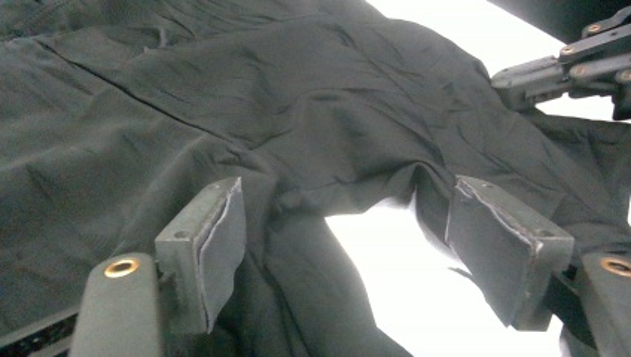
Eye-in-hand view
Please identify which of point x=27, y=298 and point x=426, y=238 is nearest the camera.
Point x=27, y=298 is nearer.
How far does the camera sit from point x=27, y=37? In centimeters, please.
About 15.7 cm from the camera.
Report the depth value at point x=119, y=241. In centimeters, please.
Somewhere near 11.3 cm.
